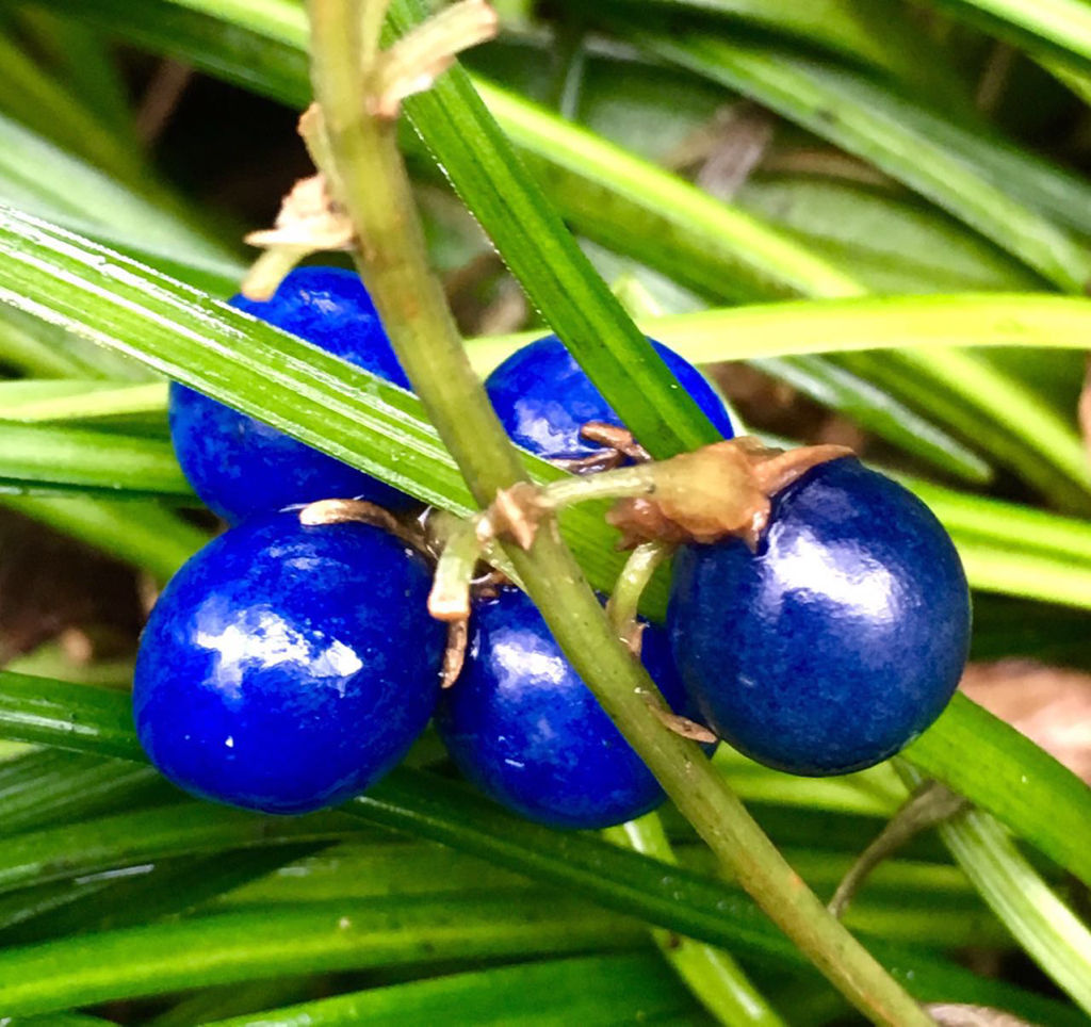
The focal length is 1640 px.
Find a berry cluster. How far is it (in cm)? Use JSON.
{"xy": [520, 720], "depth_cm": 4.6}
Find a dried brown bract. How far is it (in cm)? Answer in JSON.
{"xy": [714, 493], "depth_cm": 4.1}
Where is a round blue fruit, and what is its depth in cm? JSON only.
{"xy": [825, 625], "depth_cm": 4.2}
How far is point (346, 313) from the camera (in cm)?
4.9
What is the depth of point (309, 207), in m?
0.033
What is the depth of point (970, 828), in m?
0.058
